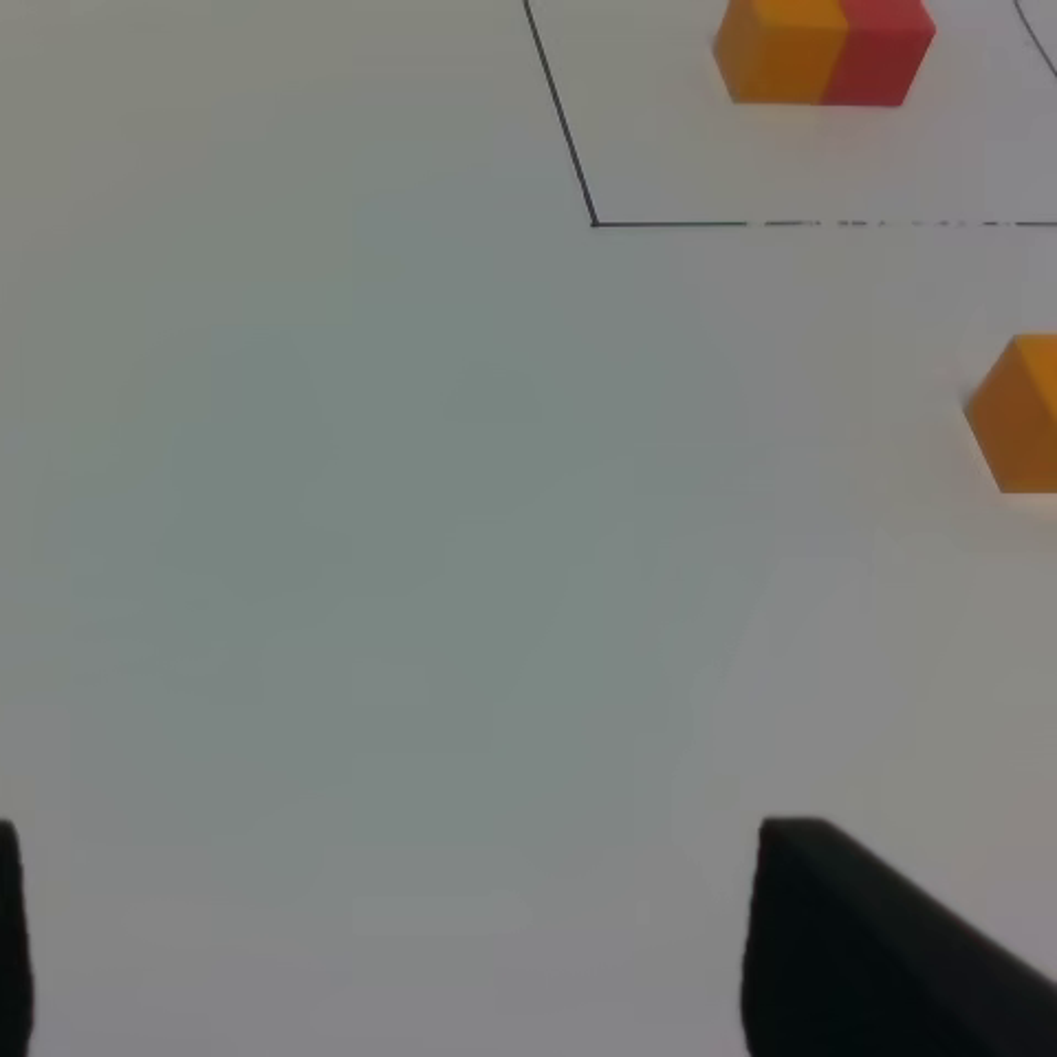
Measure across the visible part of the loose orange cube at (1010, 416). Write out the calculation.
Physical size ≈ 4.2 cm
Endpoints: (1010, 342), (1010, 492)
Size in pixels = 492 − 342 = 150 px
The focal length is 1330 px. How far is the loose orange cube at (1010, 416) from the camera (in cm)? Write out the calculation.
Depth = focal length × physical size ÷ size in pixels = 1330 × 4.2 ÷ 150 = 37.2 cm
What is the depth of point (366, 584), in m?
0.350
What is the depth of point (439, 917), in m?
0.296
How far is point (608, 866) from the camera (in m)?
0.307
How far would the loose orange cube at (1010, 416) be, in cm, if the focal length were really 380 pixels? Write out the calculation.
Depth = focal length × physical size ÷ size in pixels = 380 × 4.2 ÷ 150 = 10.6 cm
